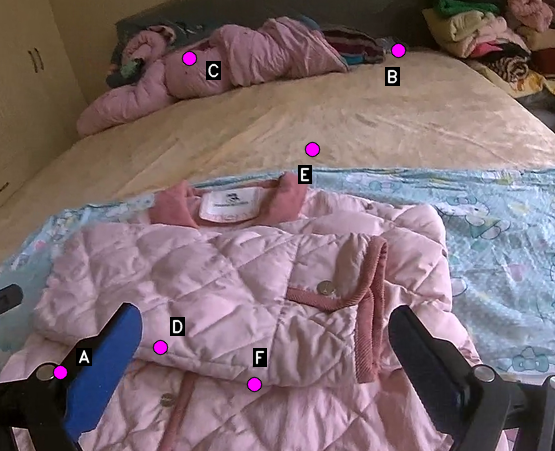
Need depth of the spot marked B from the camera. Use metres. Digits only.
1.329
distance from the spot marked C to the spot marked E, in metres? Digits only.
0.963
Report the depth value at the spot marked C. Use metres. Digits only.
1.200
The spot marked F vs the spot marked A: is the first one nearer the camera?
No.
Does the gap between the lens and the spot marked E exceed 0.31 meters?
Yes.
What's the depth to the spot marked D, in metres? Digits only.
0.228
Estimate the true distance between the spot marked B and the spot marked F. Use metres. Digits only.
1.655
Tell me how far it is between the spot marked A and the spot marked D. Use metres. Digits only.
0.179
